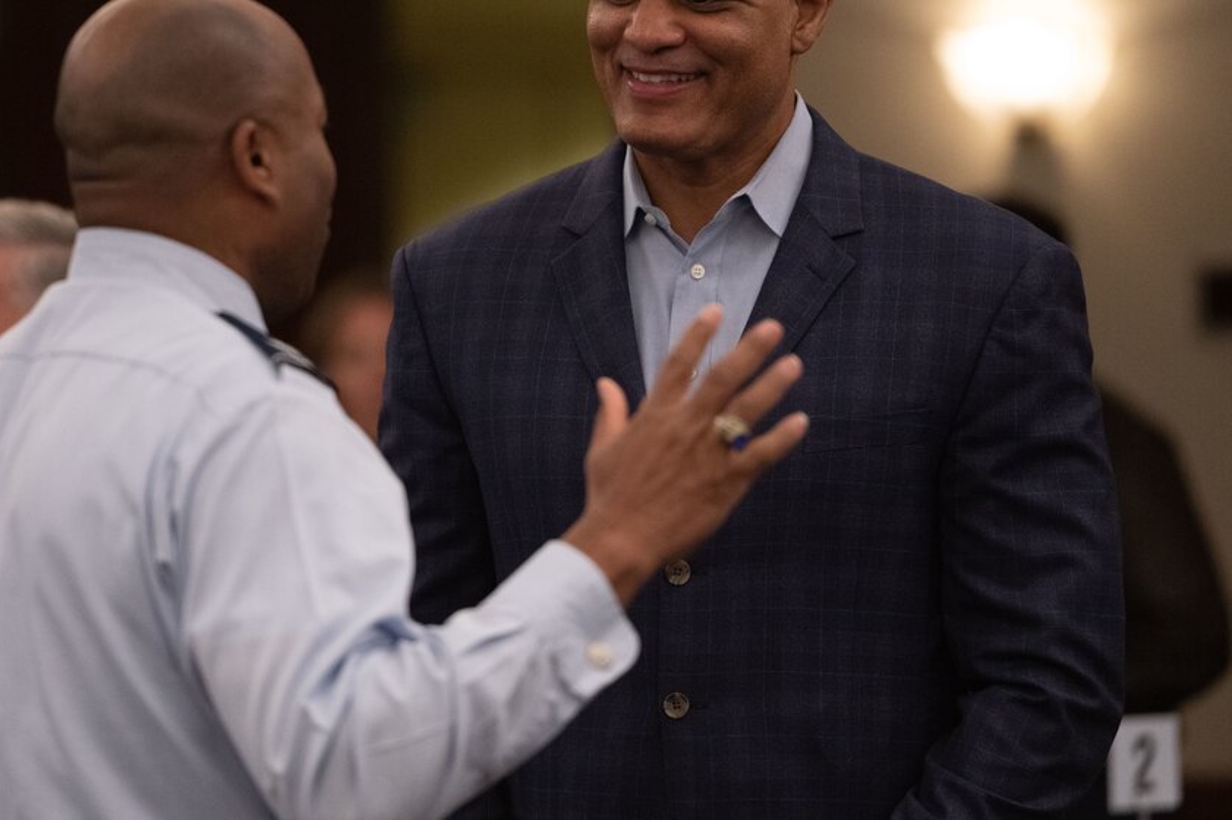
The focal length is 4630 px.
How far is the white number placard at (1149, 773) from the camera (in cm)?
621.9
